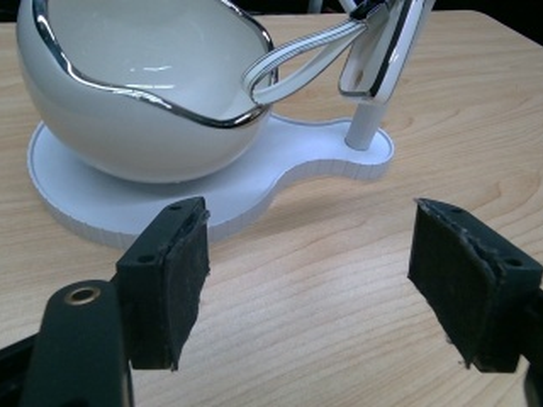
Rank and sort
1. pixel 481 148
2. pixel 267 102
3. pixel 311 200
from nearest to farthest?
pixel 267 102, pixel 311 200, pixel 481 148

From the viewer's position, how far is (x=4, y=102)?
0.283m

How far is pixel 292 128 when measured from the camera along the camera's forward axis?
29.1 centimetres

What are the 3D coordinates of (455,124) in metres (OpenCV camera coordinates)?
(0.178, -0.076, 0.352)

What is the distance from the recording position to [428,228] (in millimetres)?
92

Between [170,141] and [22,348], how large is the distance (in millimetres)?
127

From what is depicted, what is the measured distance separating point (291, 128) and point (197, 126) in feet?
0.419

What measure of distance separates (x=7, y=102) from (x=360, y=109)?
0.269 m

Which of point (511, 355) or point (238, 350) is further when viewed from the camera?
point (238, 350)

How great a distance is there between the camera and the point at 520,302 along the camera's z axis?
0.068 meters

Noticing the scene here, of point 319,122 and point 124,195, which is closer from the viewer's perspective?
point 124,195

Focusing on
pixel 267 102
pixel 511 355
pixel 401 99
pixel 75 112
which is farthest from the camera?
pixel 401 99

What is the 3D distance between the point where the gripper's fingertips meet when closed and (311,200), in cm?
14.6

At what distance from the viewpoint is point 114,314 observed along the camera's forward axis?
0.198ft

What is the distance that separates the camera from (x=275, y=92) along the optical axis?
0.675ft

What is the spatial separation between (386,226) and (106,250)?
178mm

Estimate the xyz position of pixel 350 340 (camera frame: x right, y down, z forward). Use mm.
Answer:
(42, 72, 194)

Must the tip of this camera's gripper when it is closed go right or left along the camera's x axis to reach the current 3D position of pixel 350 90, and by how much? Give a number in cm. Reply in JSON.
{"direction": "right", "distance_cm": 3.4}

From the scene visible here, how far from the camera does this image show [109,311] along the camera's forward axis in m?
0.061

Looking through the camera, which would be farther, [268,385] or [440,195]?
[440,195]

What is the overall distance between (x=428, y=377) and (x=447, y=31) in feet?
1.643

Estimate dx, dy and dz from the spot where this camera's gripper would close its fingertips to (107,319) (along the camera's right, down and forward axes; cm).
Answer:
(-3.7, 1.1, -5.4)

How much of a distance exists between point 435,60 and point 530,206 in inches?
9.41

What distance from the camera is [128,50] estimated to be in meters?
0.241

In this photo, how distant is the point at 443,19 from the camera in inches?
21.80

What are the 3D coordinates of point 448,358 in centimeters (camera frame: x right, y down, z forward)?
(9.4, 8.3, 19.4)

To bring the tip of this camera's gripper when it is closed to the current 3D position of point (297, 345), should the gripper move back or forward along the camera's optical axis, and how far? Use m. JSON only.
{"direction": "forward", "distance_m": 0.075}
